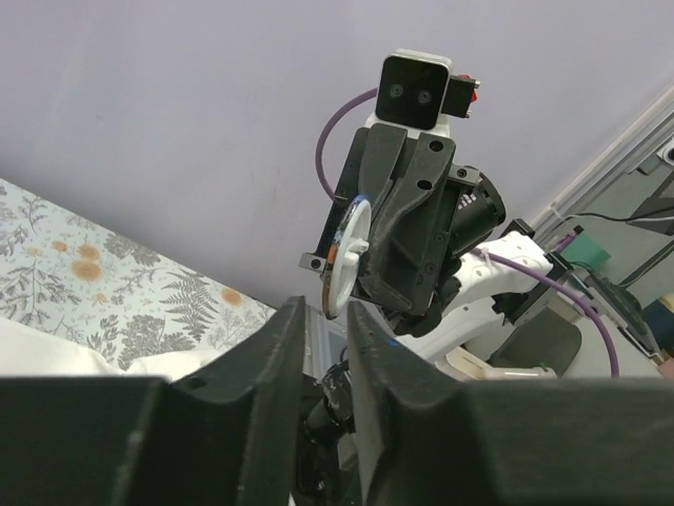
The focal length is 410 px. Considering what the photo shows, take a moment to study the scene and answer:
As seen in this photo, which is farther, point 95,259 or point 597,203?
point 597,203

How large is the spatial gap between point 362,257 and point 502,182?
2.178 feet

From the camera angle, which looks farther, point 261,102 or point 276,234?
point 276,234

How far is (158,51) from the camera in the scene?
1.924ft

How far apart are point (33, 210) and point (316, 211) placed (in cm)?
44.2

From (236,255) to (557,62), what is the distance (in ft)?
2.044

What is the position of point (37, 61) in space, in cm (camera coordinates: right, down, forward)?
(-41.4, -27.7, 58.0)

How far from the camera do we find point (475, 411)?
0.104ft

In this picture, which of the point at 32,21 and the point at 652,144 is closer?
the point at 32,21

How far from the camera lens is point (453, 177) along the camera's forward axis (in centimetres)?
24.8

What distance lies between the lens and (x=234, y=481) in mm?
49

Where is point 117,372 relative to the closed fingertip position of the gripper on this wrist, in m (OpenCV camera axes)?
(-0.258, 0.124, 0.353)

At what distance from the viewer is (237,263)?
2.563 feet

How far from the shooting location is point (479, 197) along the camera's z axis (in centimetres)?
31.2

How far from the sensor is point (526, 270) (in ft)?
1.500

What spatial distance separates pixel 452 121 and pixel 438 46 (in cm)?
11.7

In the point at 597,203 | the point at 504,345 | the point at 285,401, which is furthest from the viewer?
the point at 504,345

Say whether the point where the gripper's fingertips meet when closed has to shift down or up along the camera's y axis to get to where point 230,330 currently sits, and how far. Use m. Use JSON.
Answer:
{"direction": "down", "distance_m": 0.103}

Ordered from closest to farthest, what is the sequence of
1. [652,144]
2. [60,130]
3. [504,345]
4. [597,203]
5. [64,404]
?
[64,404] < [60,130] < [652,144] < [597,203] < [504,345]

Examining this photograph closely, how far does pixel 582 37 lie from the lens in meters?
0.619

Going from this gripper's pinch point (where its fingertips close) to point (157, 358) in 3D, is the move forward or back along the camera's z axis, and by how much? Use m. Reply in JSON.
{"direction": "forward", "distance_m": 0.381}

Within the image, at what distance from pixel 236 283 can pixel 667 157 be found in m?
0.791

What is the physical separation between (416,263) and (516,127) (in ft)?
1.889

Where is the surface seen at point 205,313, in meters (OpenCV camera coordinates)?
(-0.201, 0.093, 0.676)

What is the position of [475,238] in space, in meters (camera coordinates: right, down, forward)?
(0.116, -0.014, 0.325)

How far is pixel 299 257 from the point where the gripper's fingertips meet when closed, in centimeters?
64.4

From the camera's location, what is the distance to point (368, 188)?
0.682ft
